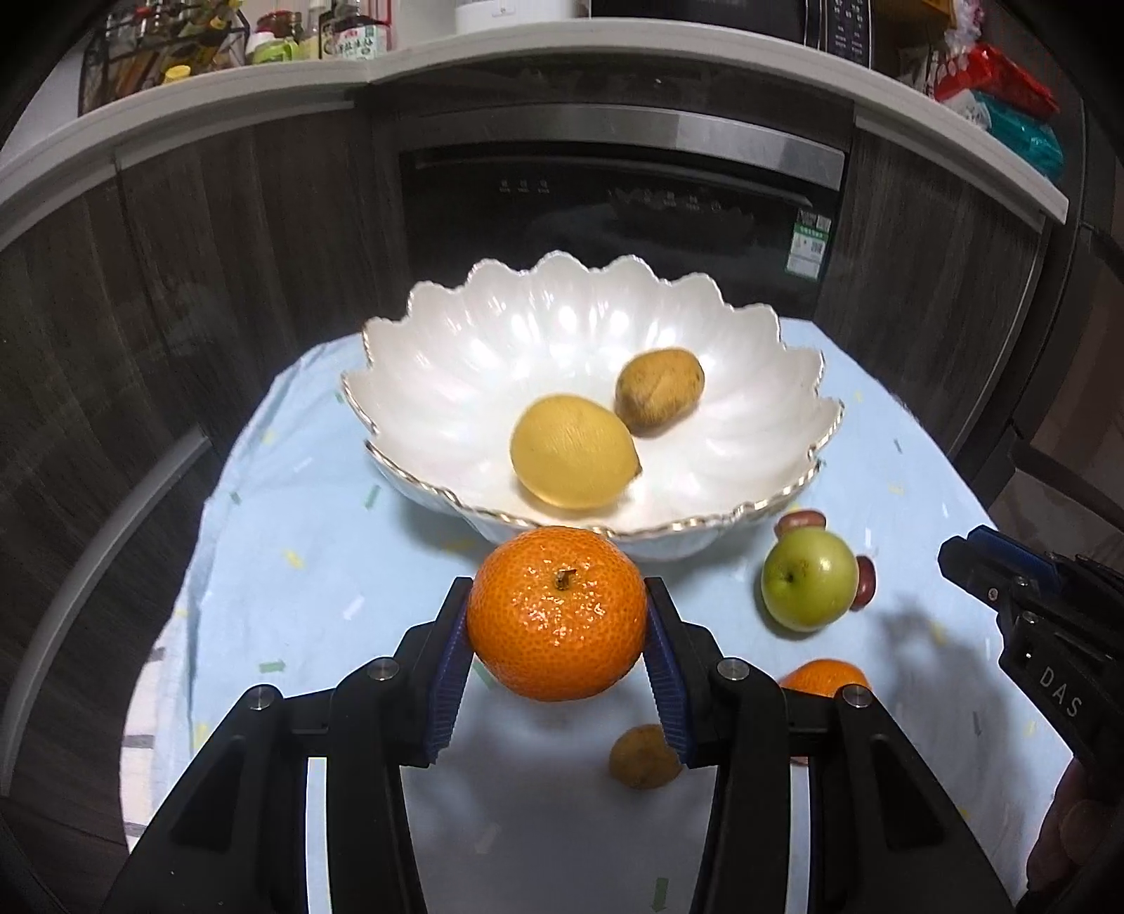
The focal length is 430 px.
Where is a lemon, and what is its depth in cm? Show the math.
Pixel: (575, 458)
Edges: (525, 411), (619, 495)
Size in pixels = sqrt((619 - 525)^2 + (495 - 411)^2) = 126 px
Physical size: about 6.0 cm
Depth = focal length * physical size / size in pixels = 430 * 6.0 / 126 = 20.5 cm
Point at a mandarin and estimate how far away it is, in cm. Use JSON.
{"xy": [556, 604], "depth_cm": 9.1}
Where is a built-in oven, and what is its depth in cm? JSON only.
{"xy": [688, 192], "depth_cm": 41.0}
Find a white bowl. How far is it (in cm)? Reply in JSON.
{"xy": [450, 375], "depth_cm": 28.4}
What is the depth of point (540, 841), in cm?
11.6
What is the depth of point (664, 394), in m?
0.251
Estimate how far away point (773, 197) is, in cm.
37.4
